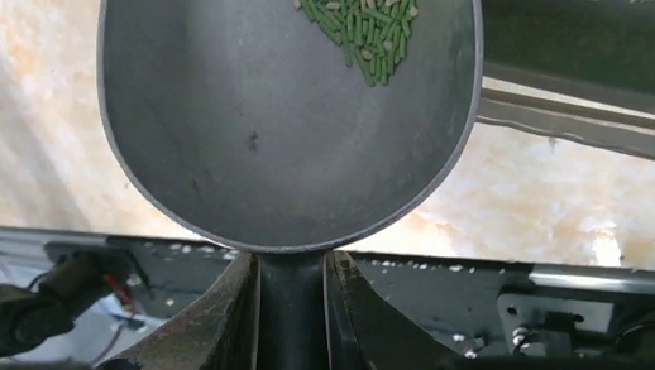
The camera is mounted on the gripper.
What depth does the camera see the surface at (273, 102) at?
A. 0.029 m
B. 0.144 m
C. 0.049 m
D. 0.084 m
B
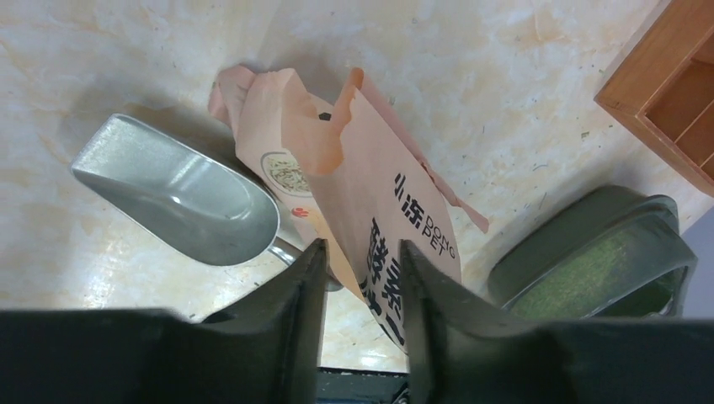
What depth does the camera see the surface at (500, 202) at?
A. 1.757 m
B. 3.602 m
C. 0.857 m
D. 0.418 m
D
